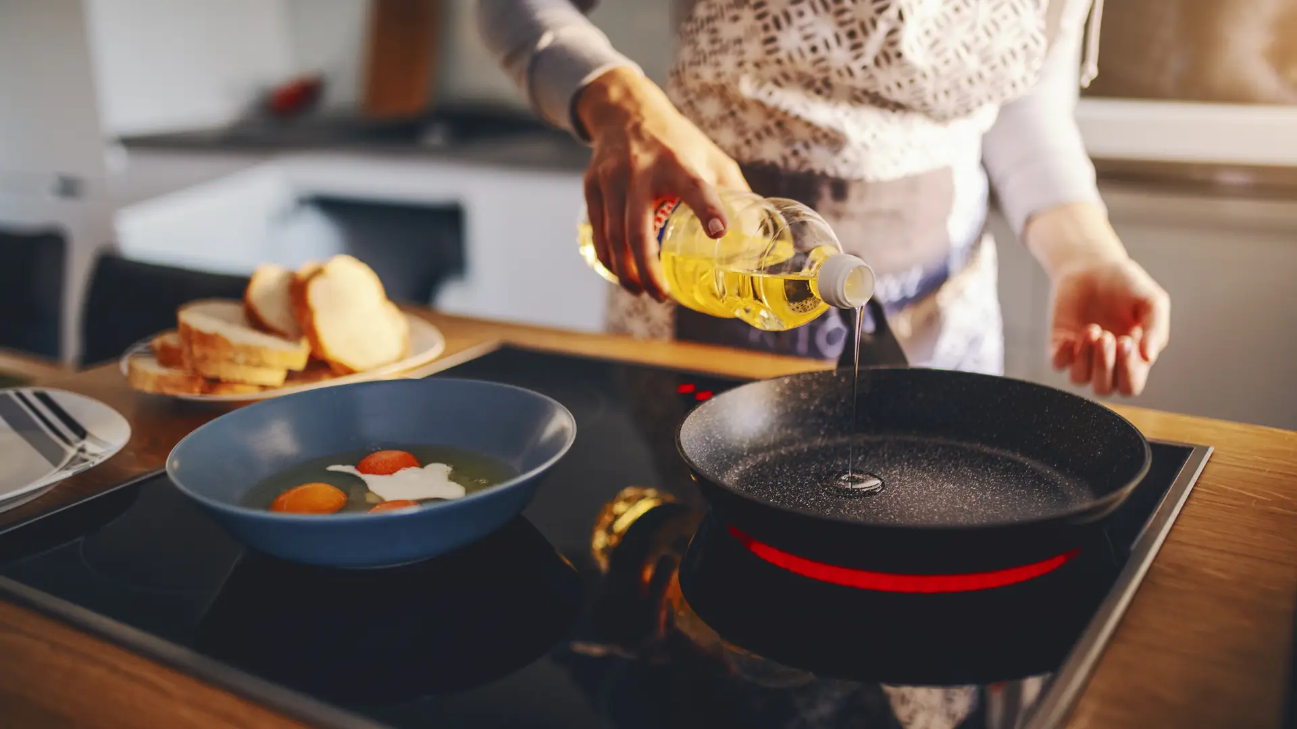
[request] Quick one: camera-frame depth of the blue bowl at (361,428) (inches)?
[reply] ~34.6 in
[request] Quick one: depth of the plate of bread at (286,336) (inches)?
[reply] ~43.5 in
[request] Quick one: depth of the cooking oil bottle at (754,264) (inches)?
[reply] ~36.9 in
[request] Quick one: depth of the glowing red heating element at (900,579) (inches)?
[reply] ~28.1 in
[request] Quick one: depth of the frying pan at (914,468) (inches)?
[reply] ~33.6 in
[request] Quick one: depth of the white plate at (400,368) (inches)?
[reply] ~43.0 in
